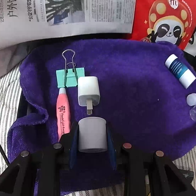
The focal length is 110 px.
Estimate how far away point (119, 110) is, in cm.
14.2
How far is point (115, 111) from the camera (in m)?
0.142
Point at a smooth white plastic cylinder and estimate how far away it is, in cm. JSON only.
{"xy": [92, 134], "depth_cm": 9.8}
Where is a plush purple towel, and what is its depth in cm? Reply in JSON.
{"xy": [129, 84], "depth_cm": 16.7}
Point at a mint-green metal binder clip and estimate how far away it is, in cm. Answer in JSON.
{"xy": [70, 78], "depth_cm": 15.4}
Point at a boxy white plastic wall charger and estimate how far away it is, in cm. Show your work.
Pixel: (88, 91)
Edge pixels: (77, 95), (99, 95)
Size in the image = 99 - 77 = 22 px
Physical size ≈ 2.5 cm
Distance = focal length * physical size / size in the image = 110 * 2.5 / 22 = 12.5 cm
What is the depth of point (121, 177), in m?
0.094
